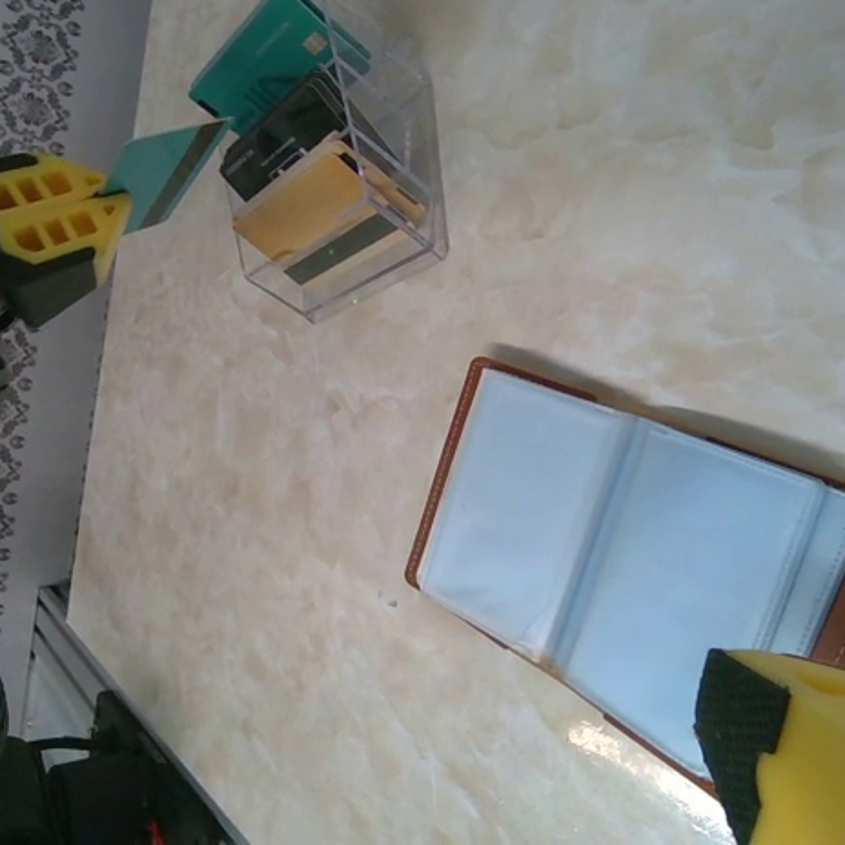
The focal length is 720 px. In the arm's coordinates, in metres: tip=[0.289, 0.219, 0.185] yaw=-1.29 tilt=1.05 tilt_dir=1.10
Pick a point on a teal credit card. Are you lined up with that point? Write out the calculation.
Teal credit card: at (155, 170)
Spot straight below the gripper: (827, 611)
Gap right in the picture ≈ -0.193 m
Gap up in the picture ≈ 0.178 m
Picture right, in the arm's axes = (cos(yaw), sin(yaw)) = (cos(-1.29), sin(-1.29)) = (0.277, -0.961)
Picture up, in the arm's axes = (-sin(yaw), cos(yaw)) = (0.961, 0.277)
Move = gap right × picture right + gap up × picture up = -0.193 × (0.277, -0.961) + 0.178 × (0.961, 0.277) = (0.118, 0.235) m
Target = tip + move = (0.289, 0.219) + (0.118, 0.235) = (0.407, 0.454) m
Distance to move = √(0.118² + 0.235²) = 0.263 m
Lined up (within 0.02 m)? 0.263 ≥ 0.02, so no
